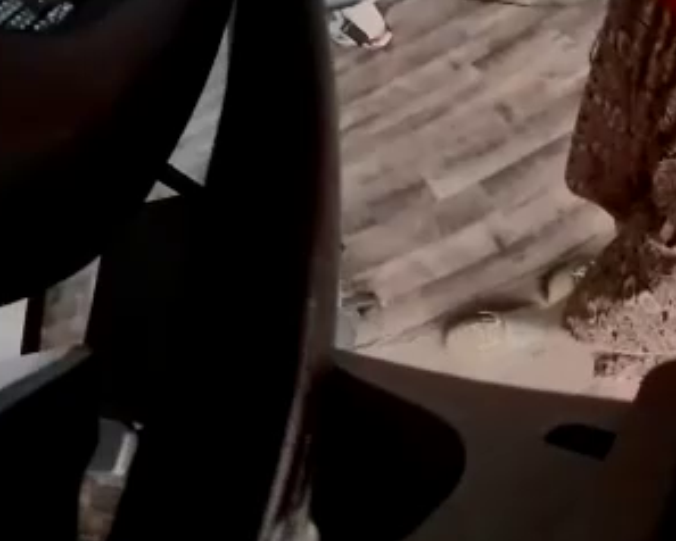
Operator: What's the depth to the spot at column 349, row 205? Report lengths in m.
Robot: roughly 1.183 metres
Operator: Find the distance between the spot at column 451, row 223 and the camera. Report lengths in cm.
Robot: roughly 109.2 centimetres
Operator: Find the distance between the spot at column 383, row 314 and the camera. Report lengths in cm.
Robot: roughly 106.7 centimetres
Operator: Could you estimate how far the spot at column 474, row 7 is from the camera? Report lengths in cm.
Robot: roughly 125.9 centimetres
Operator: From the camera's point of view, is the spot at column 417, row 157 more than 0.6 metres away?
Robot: yes
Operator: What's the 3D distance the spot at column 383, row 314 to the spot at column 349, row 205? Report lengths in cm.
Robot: roughly 36.9 centimetres
